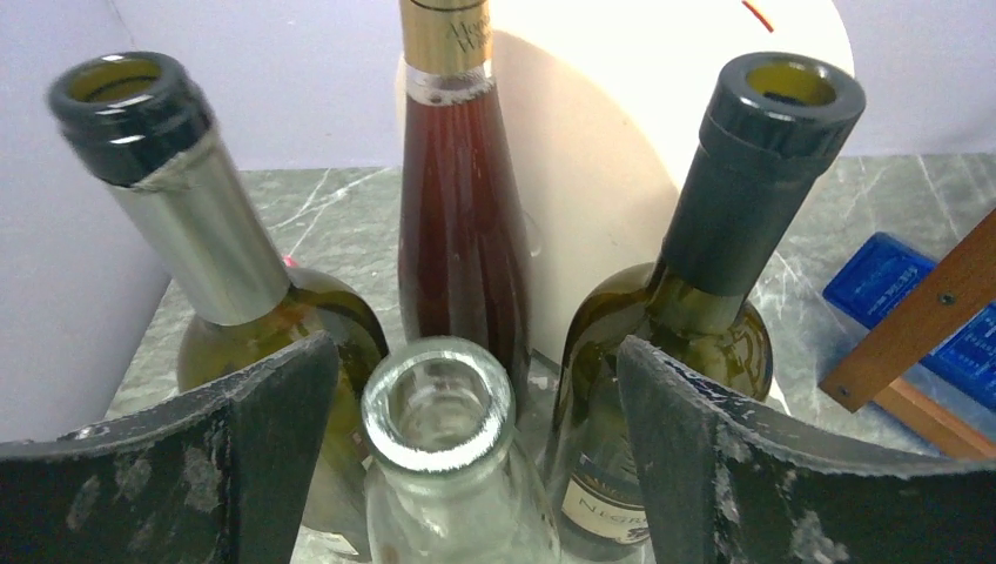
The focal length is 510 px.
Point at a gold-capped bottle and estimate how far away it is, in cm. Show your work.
Location: (462, 246)
Opposite edges: (402, 210), (521, 208)
Apparent span = √((521 − 402)² + (210 − 208)²) = 119 px
Actual span ≈ 5.2 cm
Depth = focal length × actual span / apparent span = 510 × 5.2 / 119 = 22.3 cm
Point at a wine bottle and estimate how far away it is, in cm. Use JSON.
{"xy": [129, 106], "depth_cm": 10.2}
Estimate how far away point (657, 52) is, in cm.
21.7
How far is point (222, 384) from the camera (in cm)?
10.1
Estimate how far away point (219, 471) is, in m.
0.086
